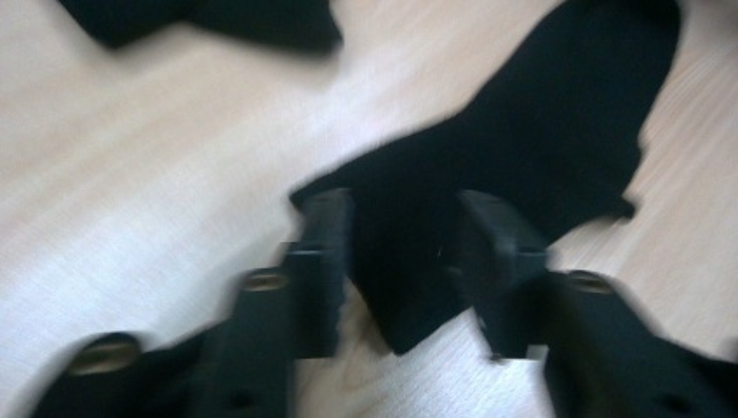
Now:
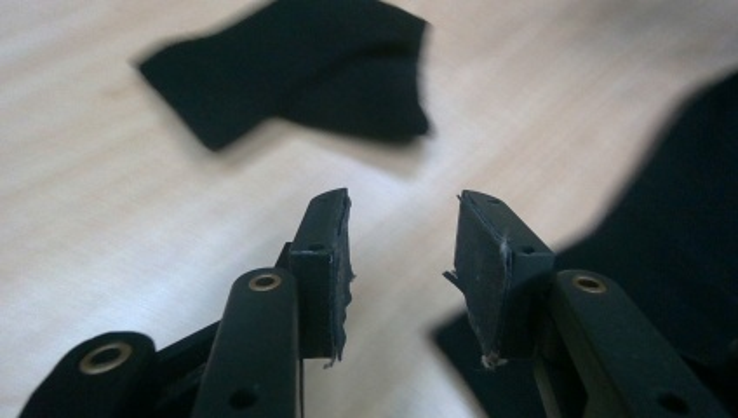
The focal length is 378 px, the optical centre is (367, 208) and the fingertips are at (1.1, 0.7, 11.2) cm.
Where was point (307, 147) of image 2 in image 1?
[214, 54]
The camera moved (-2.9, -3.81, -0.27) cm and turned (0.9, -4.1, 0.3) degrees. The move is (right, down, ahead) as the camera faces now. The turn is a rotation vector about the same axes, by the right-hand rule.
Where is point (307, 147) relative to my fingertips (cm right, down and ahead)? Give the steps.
Same point in image 1: (214, 54)
Lens distortion: small
With the camera's turn undone = (214, 54) rotated by (-0.9, 4.1, -0.3) degrees = (245, 65)
Disparity in y = 65 - 147 = -82 px
Pixels from centre = 65 - 208 = -143 px
Depth = (focal length * move down - pixels from centre * move ahead) / disparity = (378 * (-3.81) - (-143) * (-0.27)) / (-82) = (-1440.18 - 38.61) / (-82) = -1478.79 / (-82) = 18.0 cm
Right of the camera = (x - centre x) * depth / focal length = (307 - 367) * 18.0 / 378 = -2.9 cm
Down from the camera = (y - centre y) * depth / focal length = (147 - 208) * 18.0 / 378 = -2.9 cm
From the fingertips = (right, down, depth) - fingertips = (-2.9, -2.9, 18.0) - (1.1, 0.7, 11.2) = (-4.0, -3.6, 6.8) cm
Would the fingertips close on that exact spot? no
